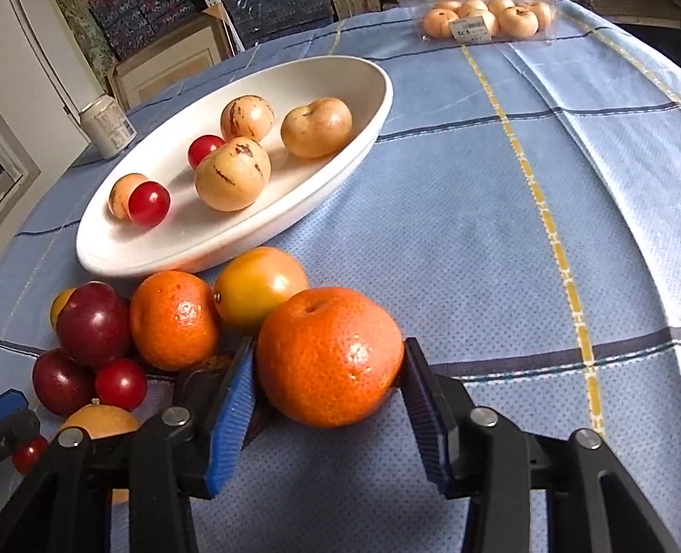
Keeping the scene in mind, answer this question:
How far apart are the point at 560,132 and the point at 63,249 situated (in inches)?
17.96

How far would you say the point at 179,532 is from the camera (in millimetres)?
46

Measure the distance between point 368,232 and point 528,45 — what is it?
0.919 ft

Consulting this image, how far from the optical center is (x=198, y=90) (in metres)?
0.495

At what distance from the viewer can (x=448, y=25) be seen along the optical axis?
30.9cm

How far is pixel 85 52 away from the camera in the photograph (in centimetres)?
109.9

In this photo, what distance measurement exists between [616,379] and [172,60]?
155.4 cm

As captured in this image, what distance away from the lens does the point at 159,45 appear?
1.126 metres

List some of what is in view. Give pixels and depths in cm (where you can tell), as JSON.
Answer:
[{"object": "large orange", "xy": [331, 356], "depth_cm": 10.2}, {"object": "blue checked cloth", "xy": [571, 200], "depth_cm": 15.0}, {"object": "white oval bowl", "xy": [364, 146]}]

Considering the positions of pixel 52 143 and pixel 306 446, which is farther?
pixel 52 143

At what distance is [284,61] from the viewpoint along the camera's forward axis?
0.432 m

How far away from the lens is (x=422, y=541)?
0.296 feet

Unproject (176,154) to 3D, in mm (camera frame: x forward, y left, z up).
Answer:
(306, 155, 114)

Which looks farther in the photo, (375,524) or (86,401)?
(86,401)

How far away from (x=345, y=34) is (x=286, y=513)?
53.2 cm

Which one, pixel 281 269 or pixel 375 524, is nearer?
pixel 375 524

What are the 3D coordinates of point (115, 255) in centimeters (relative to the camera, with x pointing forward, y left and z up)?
(21.1, 15.2, 1.3)

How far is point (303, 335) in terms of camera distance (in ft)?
0.345
